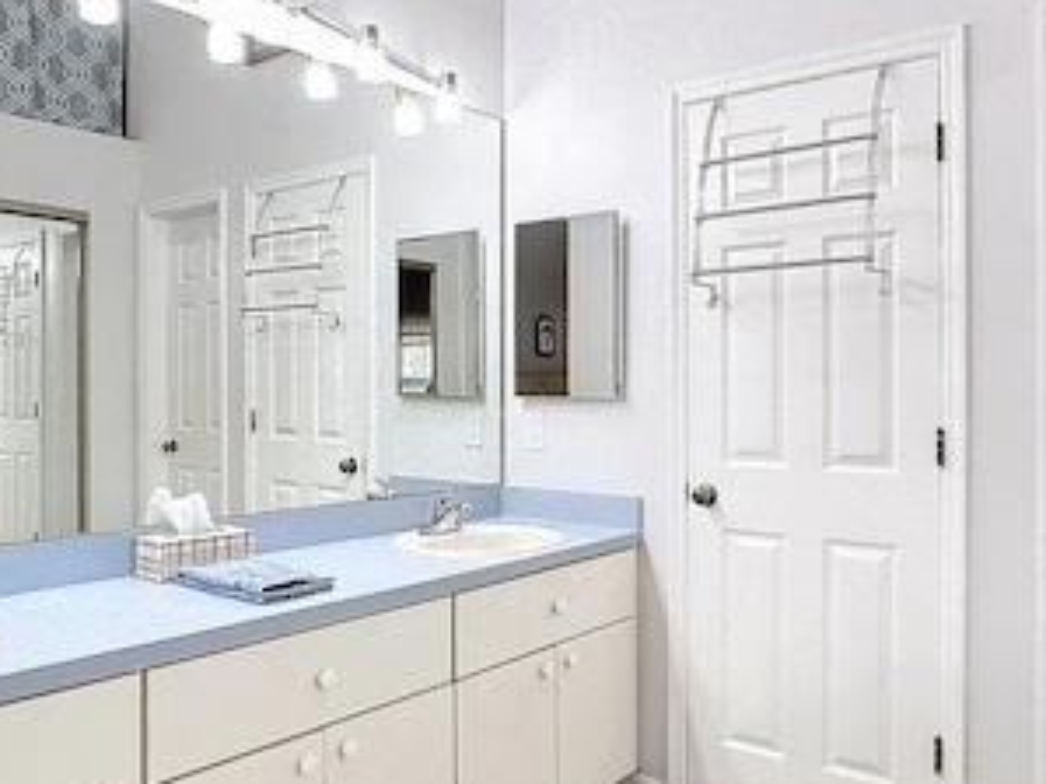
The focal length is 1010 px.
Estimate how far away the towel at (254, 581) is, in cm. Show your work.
Edges: (173, 581), (335, 581)
True size ≈ 31.8 cm
Apparent size = 335 - 173 = 162 px
Distance from the camera = focal length × true size / apparent size = 1010 × 31.8 / 162 = 198.3 cm
